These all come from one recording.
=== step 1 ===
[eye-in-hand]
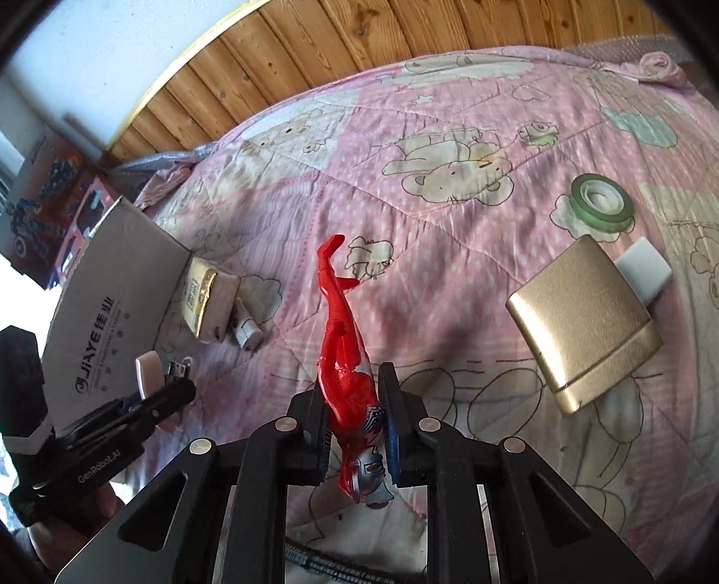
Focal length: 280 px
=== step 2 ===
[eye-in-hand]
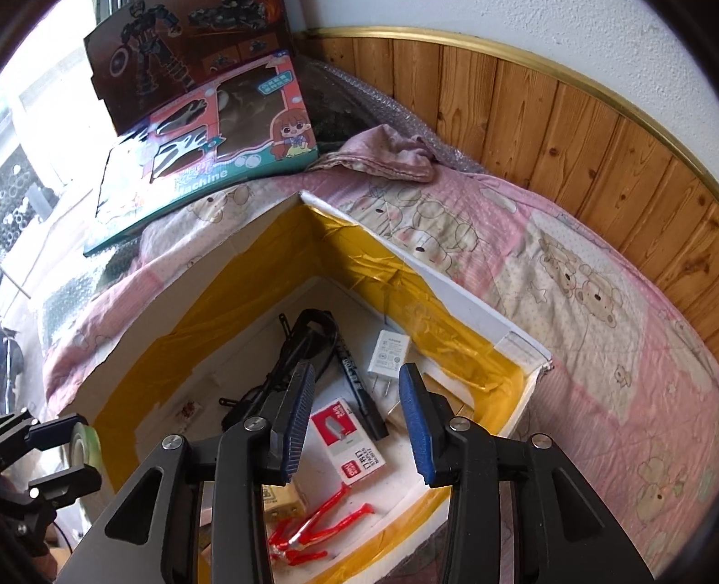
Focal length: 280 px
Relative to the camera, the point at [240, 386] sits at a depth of 24.7 centimeters.
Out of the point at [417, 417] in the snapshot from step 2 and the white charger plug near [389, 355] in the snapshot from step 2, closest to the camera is the point at [417, 417] in the snapshot from step 2.
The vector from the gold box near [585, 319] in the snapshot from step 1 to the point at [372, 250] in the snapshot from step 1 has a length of 13.7 centimeters.
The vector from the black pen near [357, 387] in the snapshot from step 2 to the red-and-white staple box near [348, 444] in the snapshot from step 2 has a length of 5.2 centimeters.
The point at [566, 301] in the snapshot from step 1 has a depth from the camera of 8.0 centimeters.
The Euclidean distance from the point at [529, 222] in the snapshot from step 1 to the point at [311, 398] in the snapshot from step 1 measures 15.6 centimeters.
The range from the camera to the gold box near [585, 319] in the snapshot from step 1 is 7.3 centimeters.
